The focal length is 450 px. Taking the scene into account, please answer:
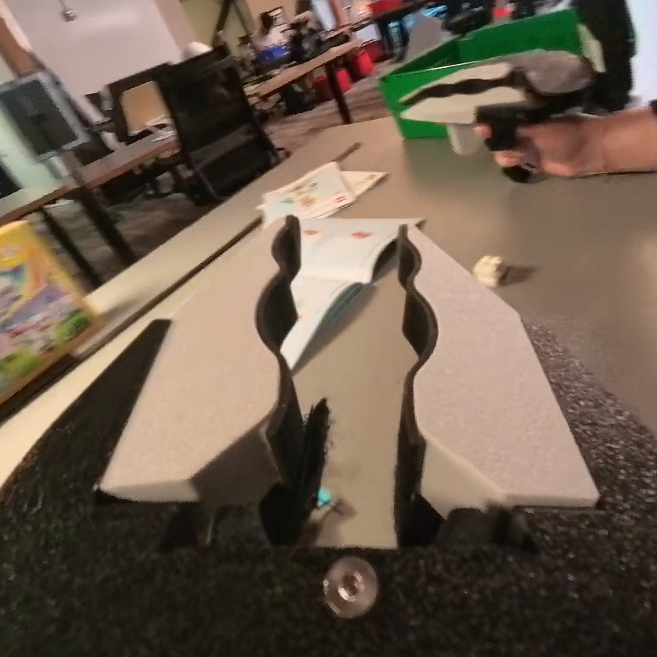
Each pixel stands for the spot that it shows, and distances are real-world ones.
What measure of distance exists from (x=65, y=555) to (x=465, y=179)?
530mm

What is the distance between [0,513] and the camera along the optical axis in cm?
6.5

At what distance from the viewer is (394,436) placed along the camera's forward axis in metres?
0.274

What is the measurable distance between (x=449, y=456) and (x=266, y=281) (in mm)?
57

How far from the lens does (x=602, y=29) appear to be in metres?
0.305

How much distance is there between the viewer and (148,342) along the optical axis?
0.091 m

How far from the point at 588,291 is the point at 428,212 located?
21.5 centimetres

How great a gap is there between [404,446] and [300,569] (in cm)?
21.8

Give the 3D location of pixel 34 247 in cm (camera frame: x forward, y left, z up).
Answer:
(48.2, 30.8, 8.9)

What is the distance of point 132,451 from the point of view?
0.236 feet

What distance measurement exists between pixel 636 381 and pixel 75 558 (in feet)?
0.875

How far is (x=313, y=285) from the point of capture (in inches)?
16.23

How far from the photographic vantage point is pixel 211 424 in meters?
0.075

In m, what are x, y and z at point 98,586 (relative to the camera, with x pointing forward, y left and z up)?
(0.058, 0.026, -0.029)

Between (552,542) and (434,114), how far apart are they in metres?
0.384

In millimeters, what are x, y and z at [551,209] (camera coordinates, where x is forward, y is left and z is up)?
(393, -206, 111)

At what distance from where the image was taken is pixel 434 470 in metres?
0.073

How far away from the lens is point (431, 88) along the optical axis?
38.4 centimetres
